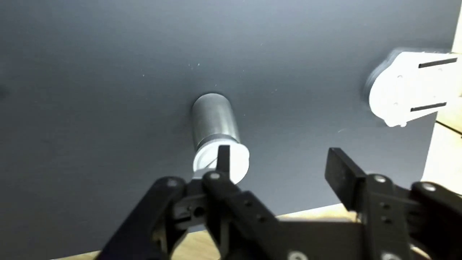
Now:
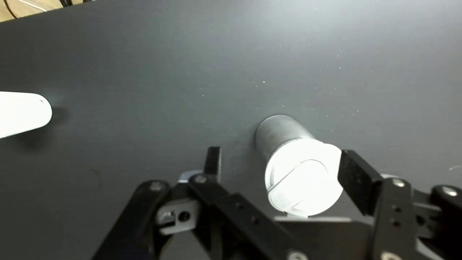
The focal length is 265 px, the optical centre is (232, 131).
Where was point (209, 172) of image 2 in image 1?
on the gripper
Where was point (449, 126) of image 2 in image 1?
[341, 101]
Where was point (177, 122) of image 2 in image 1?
[121, 98]
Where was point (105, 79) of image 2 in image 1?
[43, 58]
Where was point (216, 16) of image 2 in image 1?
[151, 0]
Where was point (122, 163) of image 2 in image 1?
[71, 133]
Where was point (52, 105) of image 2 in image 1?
out of view
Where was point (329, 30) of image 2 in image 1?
[255, 20]
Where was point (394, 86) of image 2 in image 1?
[305, 70]
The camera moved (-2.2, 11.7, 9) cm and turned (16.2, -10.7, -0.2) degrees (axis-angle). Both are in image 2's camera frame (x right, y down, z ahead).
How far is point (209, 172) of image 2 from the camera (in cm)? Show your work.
Match in image 1: it moves with the camera, so can't triangulate
Depth by eye: about 12.8 cm
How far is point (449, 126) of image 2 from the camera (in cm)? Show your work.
Match in image 1: (341, 101)
Lens distortion: small
Without the rotation = (341, 101) rotated by (-16.2, 10.7, 0.2) degrees = (406, 178)
Disparity in y = 178 - 126 = 52 px
Pixels from centre = 178 - 131 = 47 px
Depth = (focal length * move down - pixels from centre * move ahead) / disparity = (265 * 11.7 - 47 * 9) / 52 = (3100.5 - 423) / 52 = 2677.5 / 52 = 51.5 cm
